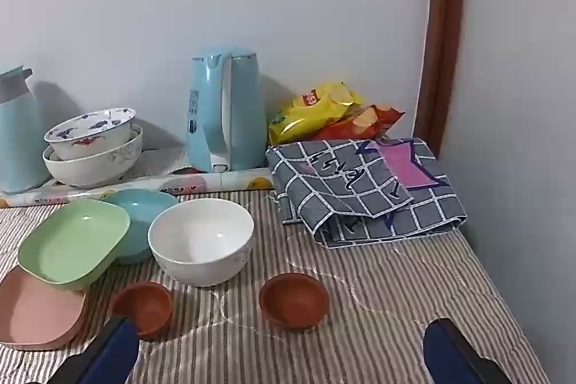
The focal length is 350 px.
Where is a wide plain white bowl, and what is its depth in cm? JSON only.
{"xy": [95, 170], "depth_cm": 51.1}
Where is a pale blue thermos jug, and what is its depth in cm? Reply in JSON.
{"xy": [18, 145], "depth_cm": 51.5}
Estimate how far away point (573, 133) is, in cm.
33.9
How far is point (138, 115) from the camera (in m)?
0.661
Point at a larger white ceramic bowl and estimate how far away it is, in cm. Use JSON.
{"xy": [199, 240], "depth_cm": 43.8}
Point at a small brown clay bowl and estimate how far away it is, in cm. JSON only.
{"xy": [292, 300], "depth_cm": 37.6}
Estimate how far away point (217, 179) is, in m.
0.543
